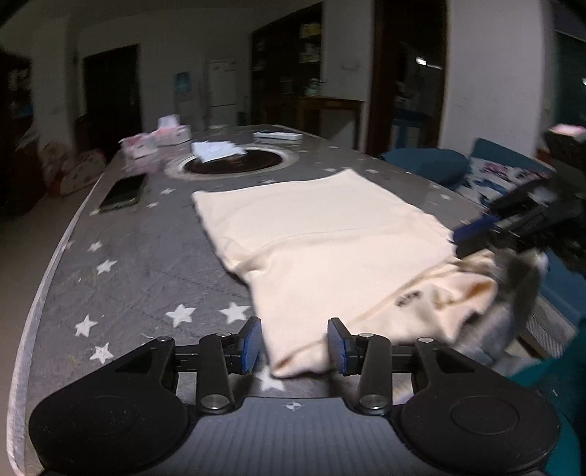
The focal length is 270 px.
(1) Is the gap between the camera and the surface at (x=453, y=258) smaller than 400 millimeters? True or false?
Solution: true
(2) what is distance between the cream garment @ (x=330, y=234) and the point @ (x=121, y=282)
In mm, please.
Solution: 220 millimeters
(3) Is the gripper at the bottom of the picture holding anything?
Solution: It doesn't appear to be gripping anything; its black fingers are apart, in front of the near edge of the pale cloth.
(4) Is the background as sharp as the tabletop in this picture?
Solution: No, the room in the background is blurred, while parts of the tabletop are fairly clear.
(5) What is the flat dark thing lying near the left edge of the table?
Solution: It looks like a black smartphone lying flat on the surface.
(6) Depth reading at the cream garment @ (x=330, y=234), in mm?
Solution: 276 millimeters
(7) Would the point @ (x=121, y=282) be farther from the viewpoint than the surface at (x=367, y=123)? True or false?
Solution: false
